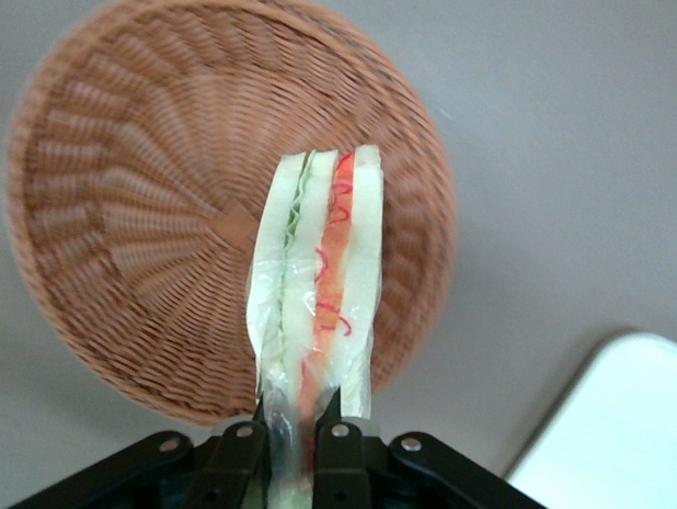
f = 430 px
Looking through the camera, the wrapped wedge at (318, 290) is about 15.6 cm away.
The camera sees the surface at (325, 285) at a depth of 15.6 cm.
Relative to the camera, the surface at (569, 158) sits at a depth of 29.8 cm.
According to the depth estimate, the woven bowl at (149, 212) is 31.6 cm from the camera.
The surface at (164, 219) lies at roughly 31.7 cm from the camera.
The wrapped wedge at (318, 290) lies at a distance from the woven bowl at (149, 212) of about 21.4 cm.
